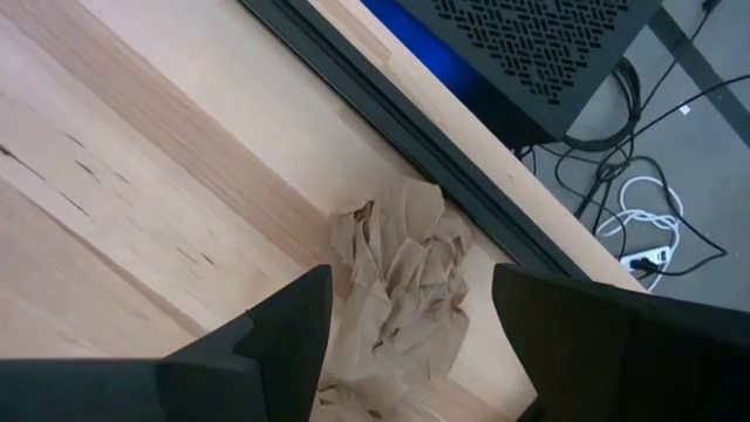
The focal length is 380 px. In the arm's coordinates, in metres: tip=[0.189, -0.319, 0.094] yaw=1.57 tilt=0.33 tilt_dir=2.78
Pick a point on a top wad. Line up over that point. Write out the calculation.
Top wad: pixel (399, 276)
Where the gripper would land: (382, 245)
Offset right in the image ≈ 0.008 m
Offset up in the image ≈ -0.014 m
Image right, in the arm's axes = (cos(yaw), sin(yaw)) = (cos(1.57), sin(1.57)) = (0.001, 1.000)
Image up, in the arm's axes = (-sin(yaw), cos(yaw)) = (-1.000, 0.001)
Move = offset right * image right + offset up * image up = 0.008 * (0.001, 1.000) + (-0.014) * (-1.000, 0.001) = (0.014, 0.008) m
Goal = tip + move = (0.189, -0.319) + (0.014, 0.008) = (0.203, -0.311) m
Length of the move = sqrt(0.014^2 + 0.008^2) = 0.016 m
Lined up to begin with (within 0.02 m)? 0.016 < 0.02, so yes
